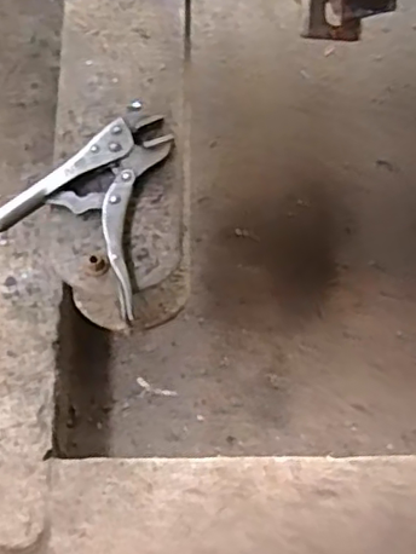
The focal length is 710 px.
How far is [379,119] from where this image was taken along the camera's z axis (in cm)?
116.0

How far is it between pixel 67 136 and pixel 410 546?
60.5 centimetres

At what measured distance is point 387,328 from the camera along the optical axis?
103.9cm

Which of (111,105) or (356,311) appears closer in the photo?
(111,105)

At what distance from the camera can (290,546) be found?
32.24 inches

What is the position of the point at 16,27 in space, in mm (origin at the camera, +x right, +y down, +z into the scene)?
(-288, -376, 1108)

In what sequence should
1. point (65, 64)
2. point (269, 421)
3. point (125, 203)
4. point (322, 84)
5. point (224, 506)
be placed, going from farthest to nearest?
point (322, 84)
point (269, 421)
point (224, 506)
point (65, 64)
point (125, 203)

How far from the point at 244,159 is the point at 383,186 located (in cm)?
22.5

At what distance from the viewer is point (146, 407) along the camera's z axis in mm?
1010

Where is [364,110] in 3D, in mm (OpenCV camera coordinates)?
(257, -272, 1161)

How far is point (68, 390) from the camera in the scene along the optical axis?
101.6 centimetres

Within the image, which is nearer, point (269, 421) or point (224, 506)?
point (224, 506)

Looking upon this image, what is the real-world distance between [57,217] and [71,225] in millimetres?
19

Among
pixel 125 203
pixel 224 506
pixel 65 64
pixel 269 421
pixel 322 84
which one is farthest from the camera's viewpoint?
pixel 322 84

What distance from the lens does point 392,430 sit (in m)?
0.99

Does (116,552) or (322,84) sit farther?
(322,84)

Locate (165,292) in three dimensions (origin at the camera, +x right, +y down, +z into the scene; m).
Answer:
(-0.047, 0.017, 0.795)

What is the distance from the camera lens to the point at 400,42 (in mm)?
1214

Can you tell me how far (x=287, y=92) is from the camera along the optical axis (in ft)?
3.84

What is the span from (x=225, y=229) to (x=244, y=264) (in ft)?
0.21

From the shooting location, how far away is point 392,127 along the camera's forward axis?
3.803 feet

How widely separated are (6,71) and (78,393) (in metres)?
0.49

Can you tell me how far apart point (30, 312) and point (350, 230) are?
0.49m
